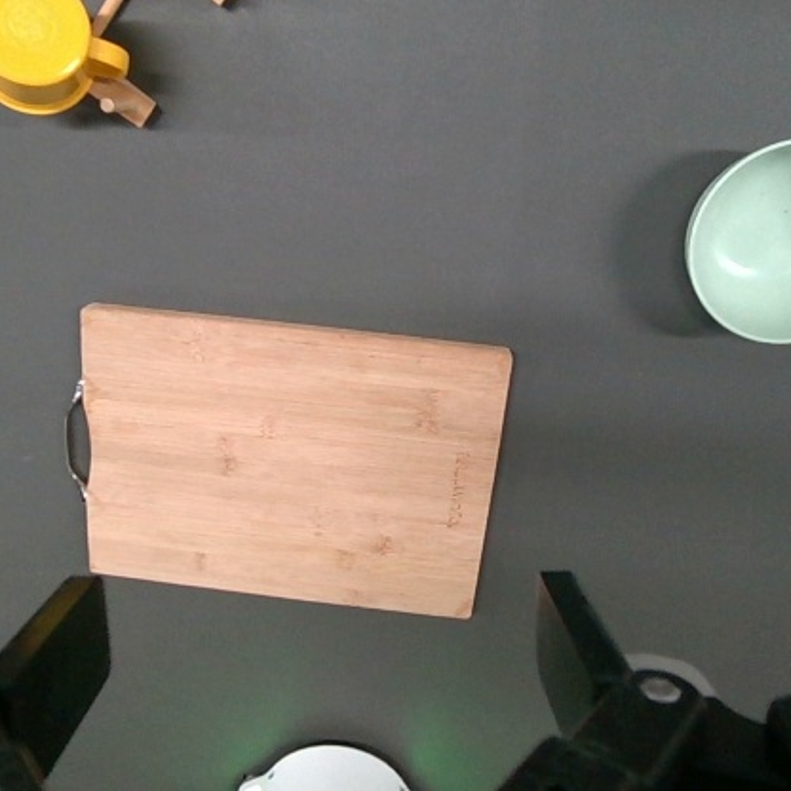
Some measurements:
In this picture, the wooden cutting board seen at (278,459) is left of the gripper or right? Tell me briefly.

It's left for the wooden cutting board.

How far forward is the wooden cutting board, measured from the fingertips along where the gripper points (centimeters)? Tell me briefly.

Roughly 42.2 centimeters ahead of the tips.

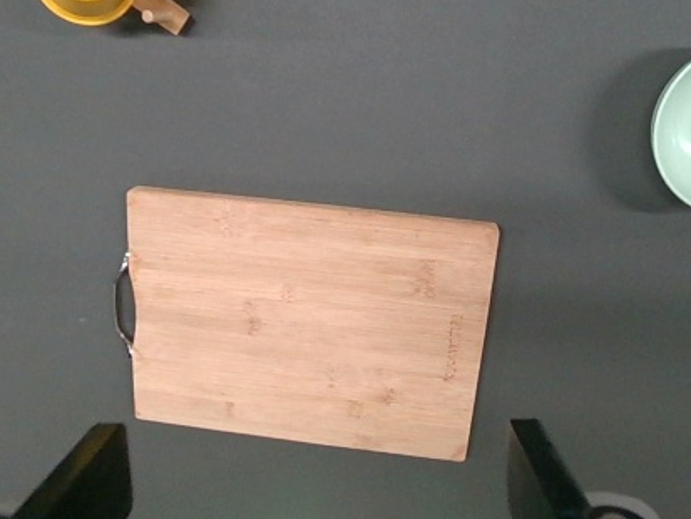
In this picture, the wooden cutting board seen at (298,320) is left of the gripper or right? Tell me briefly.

It's left for the wooden cutting board.

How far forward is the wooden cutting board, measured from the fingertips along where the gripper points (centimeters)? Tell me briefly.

Roughly 43.0 centimeters ahead of the tips.

